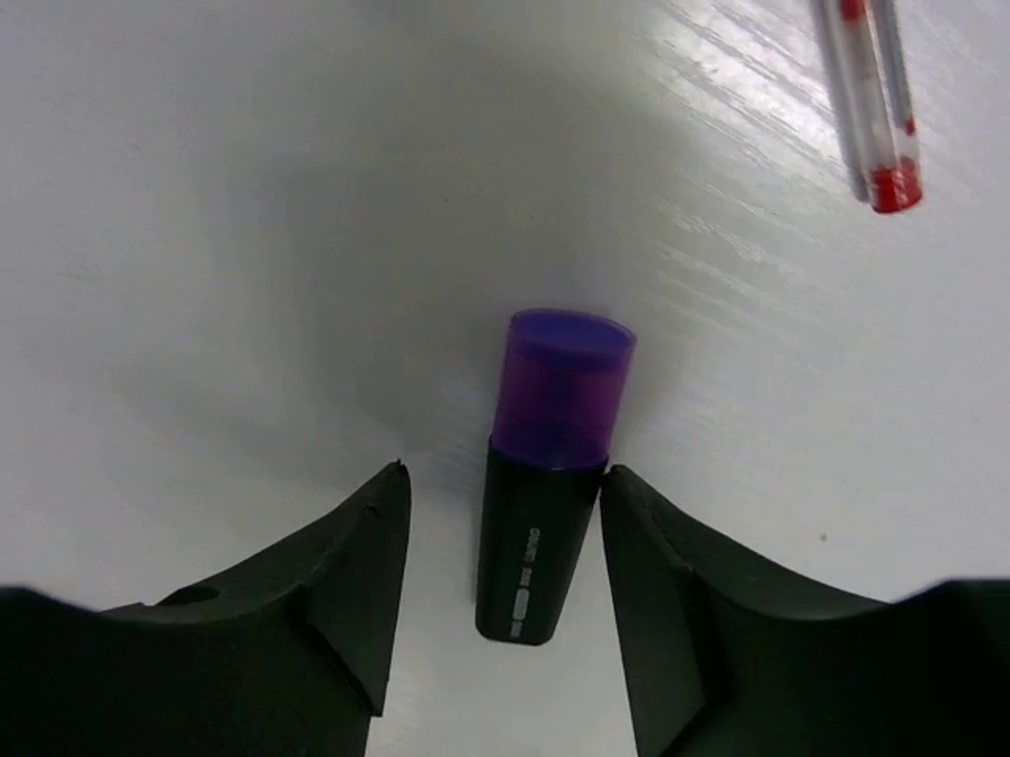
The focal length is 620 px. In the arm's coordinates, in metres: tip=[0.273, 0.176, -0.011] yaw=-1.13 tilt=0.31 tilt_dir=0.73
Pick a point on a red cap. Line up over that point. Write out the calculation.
Red cap: at (897, 188)
Spot straight below the gripper: (504, 476)
Error right in the picture ≈ 0.070 m
Error up in the picture ≈ 0.069 m
Picture right, in the arm's axes = (cos(yaw), sin(yaw)) = (cos(-1.13), sin(-1.13)) = (0.427, -0.904)
Picture up, in the arm's axes = (-sin(yaw), cos(yaw)) = (0.904, 0.427)
Move = error right × picture right + error up × picture up = 0.070 × (0.427, -0.904) + 0.069 × (0.904, 0.427) = (0.092, -0.034) m
New position = tip + move = (0.273, 0.176) + (0.092, -0.034) = (0.365, 0.142) m
Distance to move = √(0.092² + (-0.034)²) = 0.098 m
Already lined up (within 0.02 m)? 0.098 ≥ 0.02, so no
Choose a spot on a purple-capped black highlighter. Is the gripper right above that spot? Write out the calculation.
Purple-capped black highlighter: at (545, 475)
Spot straight below the gripper: (504, 476)
Error right in the picture ≈ 0.009 m
Error up in the picture ≈ 0.008 m
Picture right, in the arm's axes = (cos(yaw), sin(yaw)) = (cos(-1.13), sin(-1.13)) = (0.427, -0.904)
Picture up, in the arm's axes = (-sin(yaw), cos(yaw)) = (0.904, 0.427)
Move = error right × picture right + error up × picture up = 0.009 × (0.427, -0.904) + 0.008 × (0.904, 0.427) = (0.011, -0.005) m
New position = tip + move = (0.273, 0.176) + (0.011, -0.005) = (0.284, 0.171) m
Distance to move = √(0.011² + (-0.005)²) = 0.012 m
Lined up (within 0.02 m)? 0.012 < 0.02, so yes
